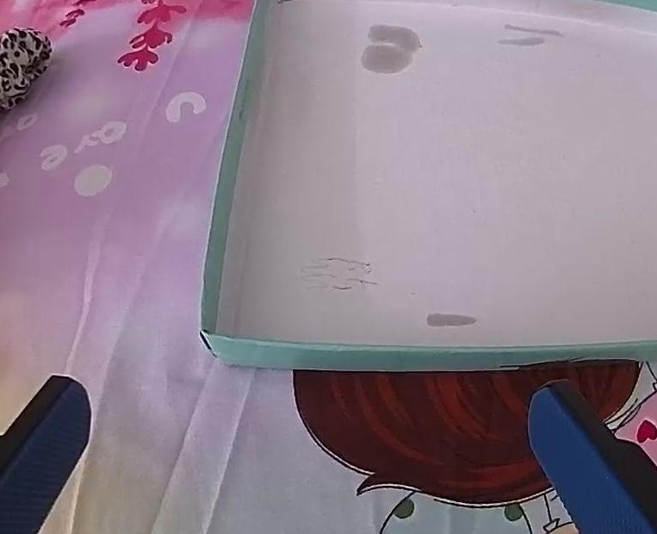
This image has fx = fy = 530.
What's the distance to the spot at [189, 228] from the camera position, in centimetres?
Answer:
21.8 centimetres
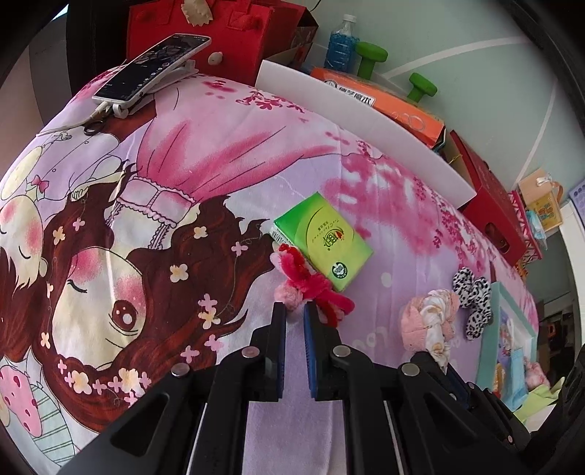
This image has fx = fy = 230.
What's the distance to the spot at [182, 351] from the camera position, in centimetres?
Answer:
11.1 centimetres
